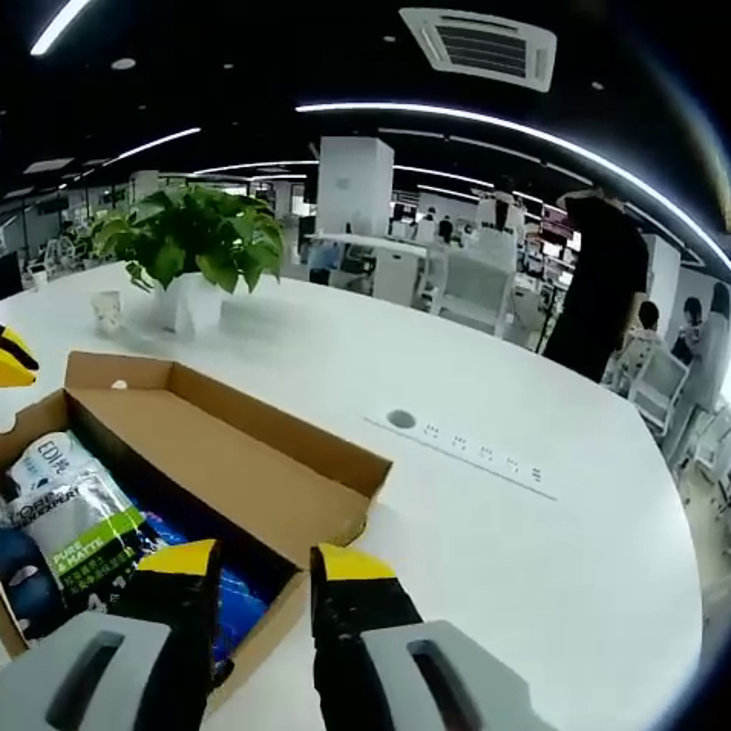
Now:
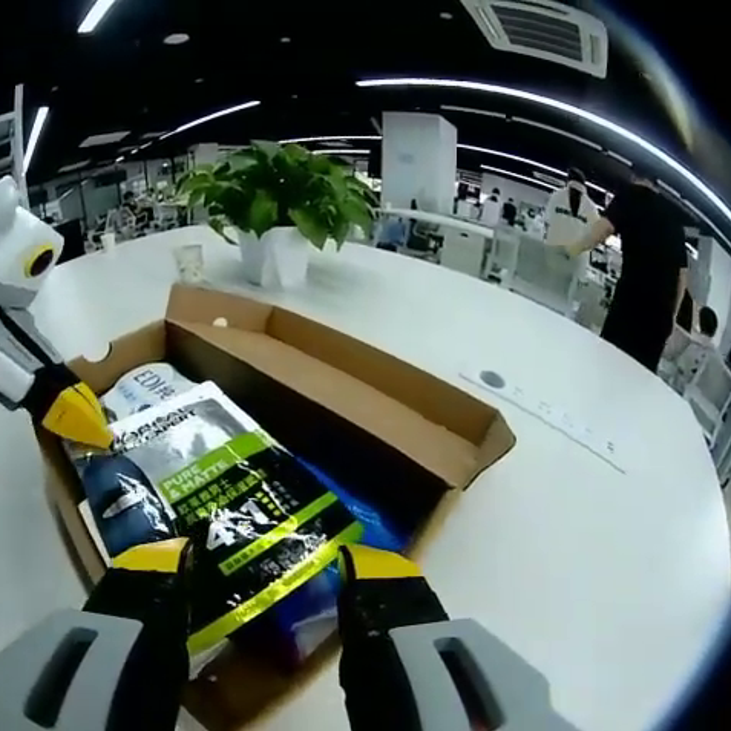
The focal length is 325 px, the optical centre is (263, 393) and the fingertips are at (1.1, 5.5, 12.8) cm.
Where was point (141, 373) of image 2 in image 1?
[44, 443]
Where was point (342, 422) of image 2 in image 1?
[201, 504]
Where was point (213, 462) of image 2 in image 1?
[92, 539]
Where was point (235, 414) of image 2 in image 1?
[112, 492]
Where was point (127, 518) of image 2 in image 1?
[28, 587]
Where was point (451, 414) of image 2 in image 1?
[343, 468]
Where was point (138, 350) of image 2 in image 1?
[41, 420]
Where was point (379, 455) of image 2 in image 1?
[236, 535]
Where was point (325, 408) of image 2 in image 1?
[187, 489]
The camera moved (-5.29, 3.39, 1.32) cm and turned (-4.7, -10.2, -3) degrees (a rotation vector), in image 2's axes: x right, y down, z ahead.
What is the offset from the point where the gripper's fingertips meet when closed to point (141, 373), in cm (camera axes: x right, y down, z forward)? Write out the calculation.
In image 1: (44, 443)
Lens distortion: too large to triangulate
Depth by eye ~ 28.1 cm
Right of the camera ~ -11.1 cm
Down from the camera ~ -1.9 cm
Offset = (right, down, depth) - fingertips = (-11.1, -1.9, 28.1) - (1.1, 5.5, 12.8) = (-12.2, -7.4, 15.3) cm
Between the fingers? no
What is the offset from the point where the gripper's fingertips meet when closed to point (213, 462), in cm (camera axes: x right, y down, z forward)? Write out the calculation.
In image 1: (92, 539)
Lens distortion: too large to triangulate
Depth by eye ~ 18.5 cm
Right of the camera = (x - centre x) * depth / focal length = (213 - 263) * 18.5 / 325 = -2.8 cm
Down from the camera = (y - centre y) * depth / focal length = (462 - 393) * 18.5 / 325 = 3.9 cm
Offset = (right, down, depth) - fingertips = (-2.8, 3.9, 18.5) - (1.1, 5.5, 12.8) = (-3.9, -1.6, 5.7) cm
Between the fingers? no
